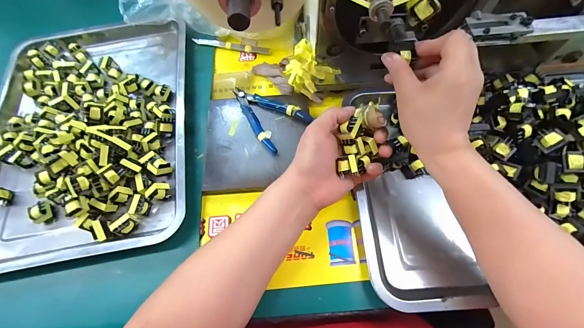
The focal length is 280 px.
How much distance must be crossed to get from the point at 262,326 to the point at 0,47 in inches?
28.64

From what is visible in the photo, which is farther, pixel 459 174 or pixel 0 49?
pixel 0 49

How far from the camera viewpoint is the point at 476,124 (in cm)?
33.9

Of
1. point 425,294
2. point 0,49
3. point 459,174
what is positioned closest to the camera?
point 459,174

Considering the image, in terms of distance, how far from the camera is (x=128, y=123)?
0.385m

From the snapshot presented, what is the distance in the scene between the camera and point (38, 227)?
361 millimetres

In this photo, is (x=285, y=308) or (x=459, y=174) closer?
(x=459, y=174)

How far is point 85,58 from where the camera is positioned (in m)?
0.455

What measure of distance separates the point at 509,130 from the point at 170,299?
41.0 centimetres

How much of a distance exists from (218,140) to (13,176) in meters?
0.290

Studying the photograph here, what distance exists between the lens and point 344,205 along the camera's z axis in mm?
356

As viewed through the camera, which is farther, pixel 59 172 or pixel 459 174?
pixel 59 172

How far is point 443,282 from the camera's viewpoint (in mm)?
327

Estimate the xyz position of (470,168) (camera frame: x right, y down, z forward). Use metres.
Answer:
(0.161, 0.004, 0.252)

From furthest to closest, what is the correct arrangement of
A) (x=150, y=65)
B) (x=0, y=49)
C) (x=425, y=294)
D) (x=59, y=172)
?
(x=0, y=49) > (x=150, y=65) > (x=59, y=172) > (x=425, y=294)

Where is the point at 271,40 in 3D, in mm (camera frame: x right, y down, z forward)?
(-34, -206, 468)

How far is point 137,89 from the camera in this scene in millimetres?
423

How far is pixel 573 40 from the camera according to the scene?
0.998ft

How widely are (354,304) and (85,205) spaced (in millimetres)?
338

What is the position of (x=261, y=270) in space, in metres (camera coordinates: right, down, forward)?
(-0.030, 0.103, 0.274)

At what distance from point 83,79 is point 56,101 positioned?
0.050m

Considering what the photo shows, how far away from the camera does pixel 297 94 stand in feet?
1.380

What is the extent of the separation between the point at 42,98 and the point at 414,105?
1.659 feet
